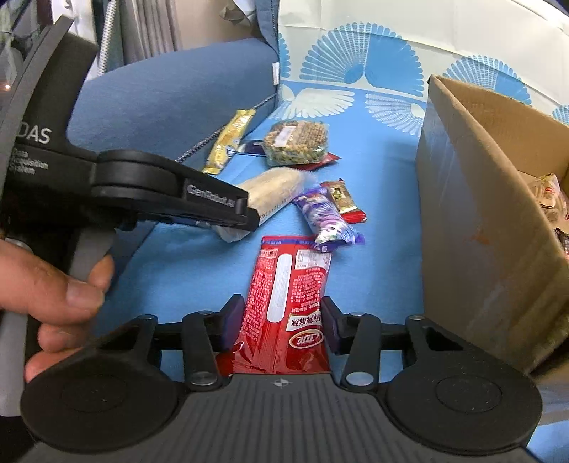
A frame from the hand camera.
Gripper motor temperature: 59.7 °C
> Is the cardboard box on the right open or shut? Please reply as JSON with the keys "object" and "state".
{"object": "cardboard box", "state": "open"}
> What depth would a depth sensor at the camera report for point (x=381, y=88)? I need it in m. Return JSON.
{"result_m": 0.486}
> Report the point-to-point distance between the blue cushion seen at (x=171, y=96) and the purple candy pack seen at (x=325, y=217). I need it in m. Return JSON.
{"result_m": 0.232}
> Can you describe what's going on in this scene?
A black gripper is positioned around a shiny wrapped packet, with a person's fingers visible on the left. Several other small packets lie nearby on a surface decorated with fan-like patterns, and a cardboard box stands on the right.
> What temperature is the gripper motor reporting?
59.7 °C
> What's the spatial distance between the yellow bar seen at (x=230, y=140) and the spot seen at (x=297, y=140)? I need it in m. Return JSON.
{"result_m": 0.113}
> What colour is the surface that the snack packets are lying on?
The surface is blue.
